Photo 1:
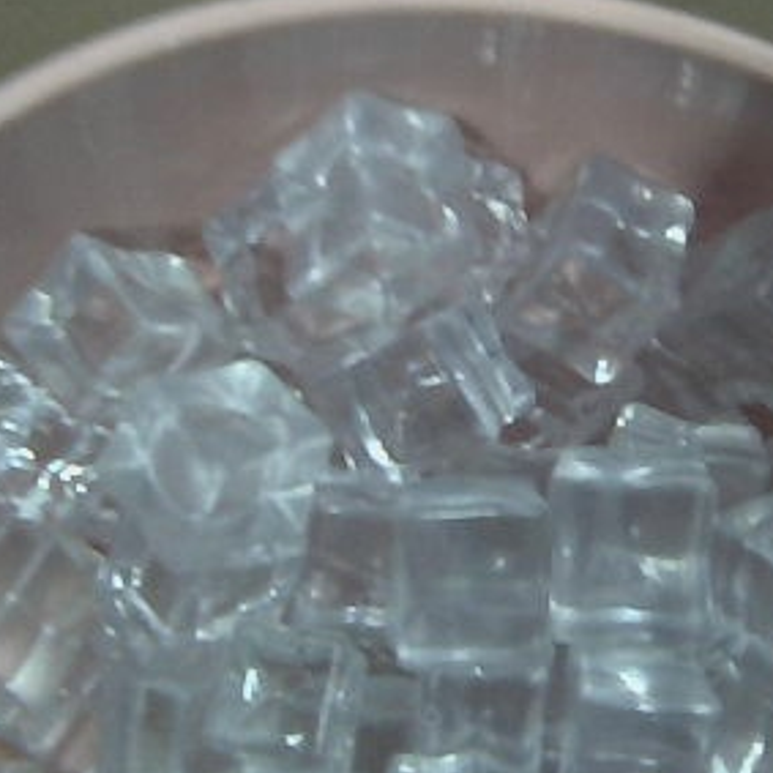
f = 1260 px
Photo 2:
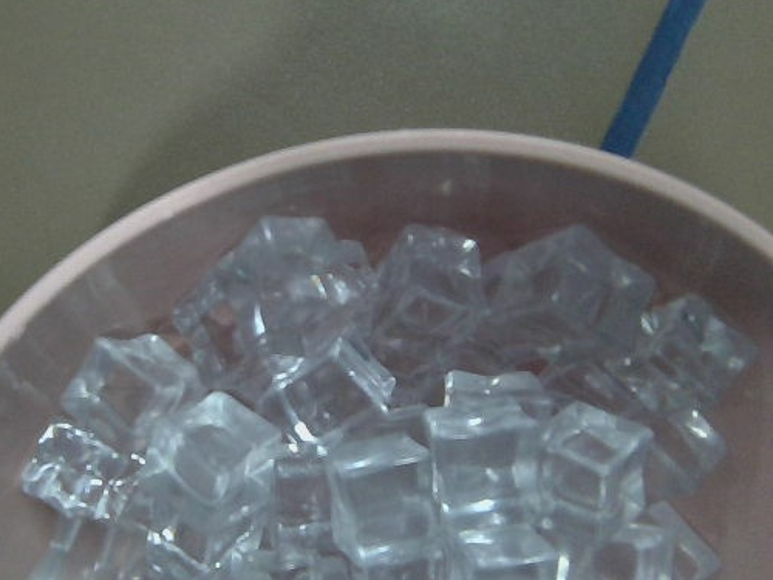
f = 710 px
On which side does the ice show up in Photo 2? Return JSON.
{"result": "left"}

